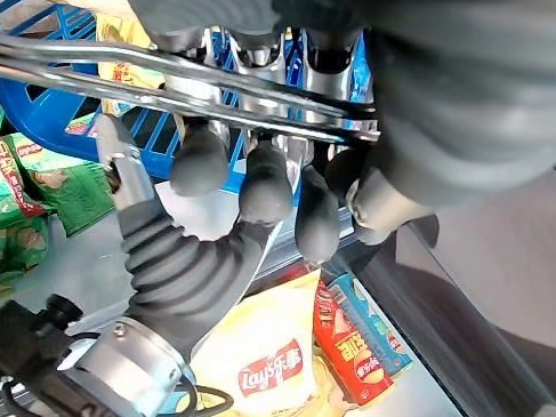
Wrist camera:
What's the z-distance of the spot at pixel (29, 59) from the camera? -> Around 9.7 centimeters.
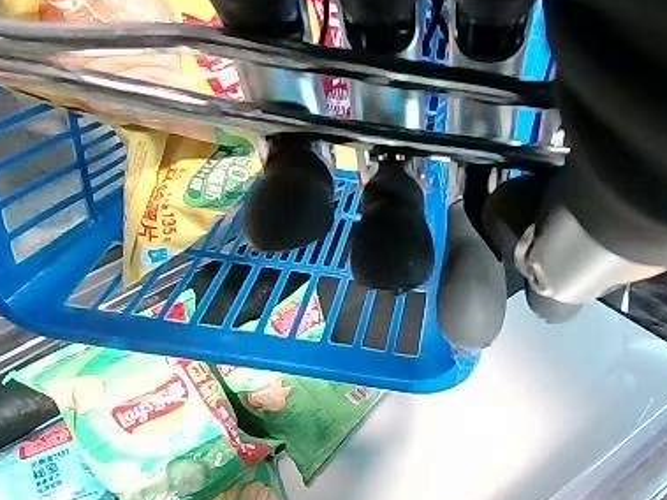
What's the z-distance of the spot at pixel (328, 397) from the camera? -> Around 63.9 centimeters.
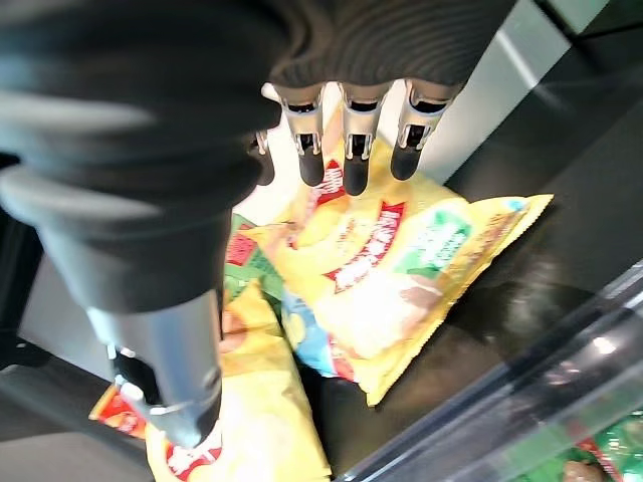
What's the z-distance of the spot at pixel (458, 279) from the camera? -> Around 24.1 centimeters.
